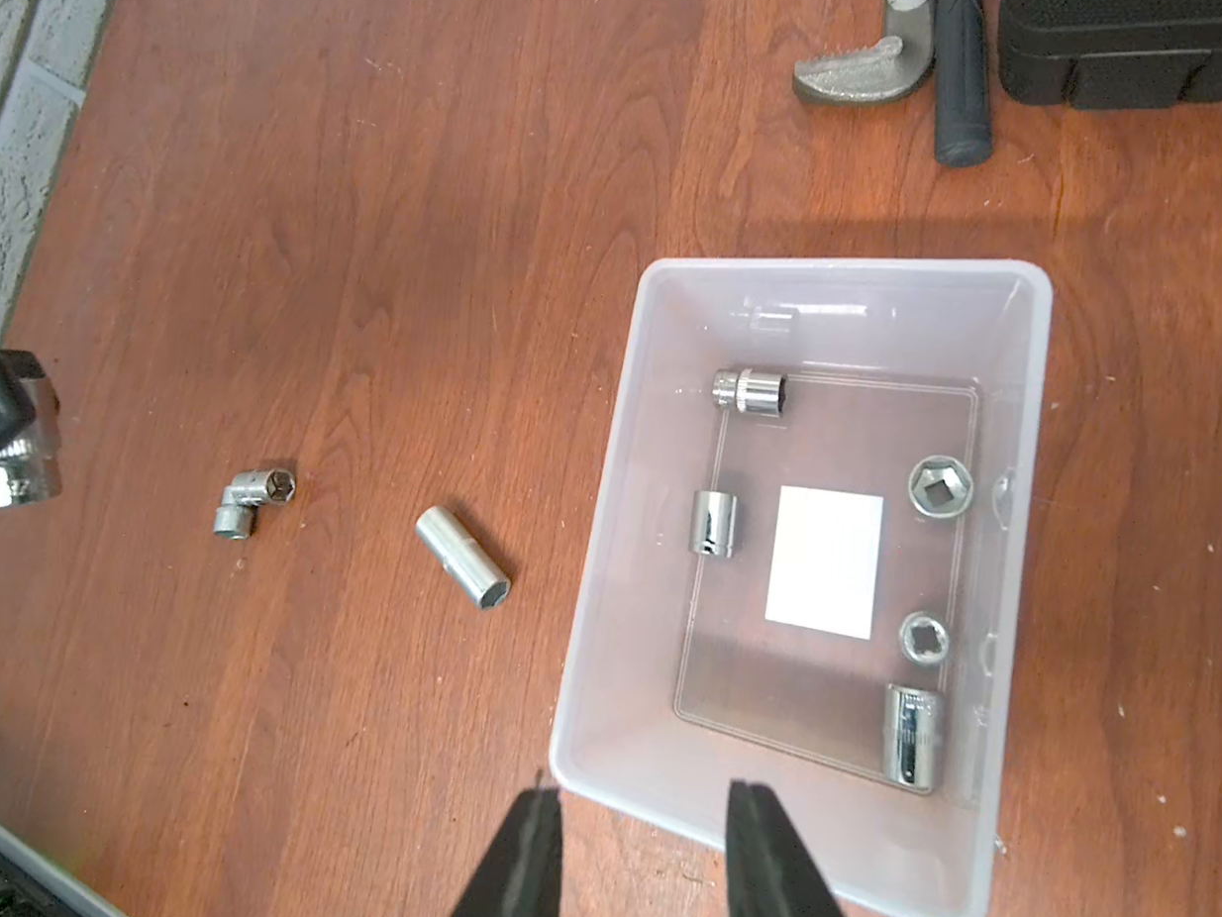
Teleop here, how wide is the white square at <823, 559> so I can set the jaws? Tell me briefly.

The width of the white square at <823, 559> is 3.6 cm.

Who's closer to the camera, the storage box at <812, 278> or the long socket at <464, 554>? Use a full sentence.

Of the storage box at <812, 278> and the long socket at <464, 554>, the lower depth value goes to the storage box.

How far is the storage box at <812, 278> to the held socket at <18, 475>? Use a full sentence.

distance from the storage box at <812, 278> to the held socket at <18, 475> is roughly 20.0 cm

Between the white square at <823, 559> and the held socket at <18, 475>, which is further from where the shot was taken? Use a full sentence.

Between the held socket at <18, 475> and the white square at <823, 559>, the one lying at greater depth is the white square.

